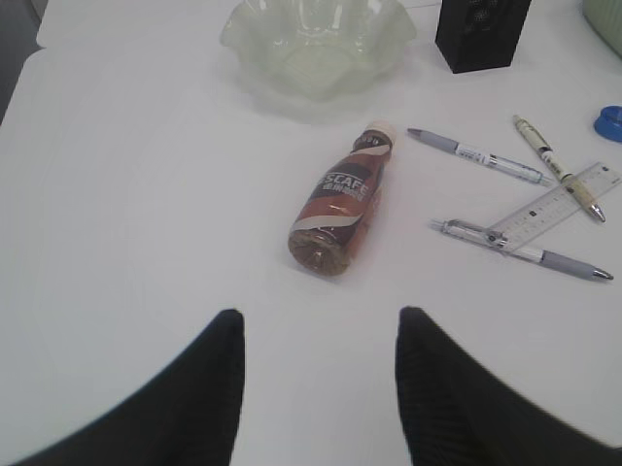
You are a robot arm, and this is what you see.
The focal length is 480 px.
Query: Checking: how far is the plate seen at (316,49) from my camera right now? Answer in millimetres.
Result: Around 615 millimetres.
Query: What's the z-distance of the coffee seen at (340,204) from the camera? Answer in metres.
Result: Somewhere near 0.384 metres.
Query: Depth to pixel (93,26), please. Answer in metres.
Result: Its depth is about 0.671 metres.
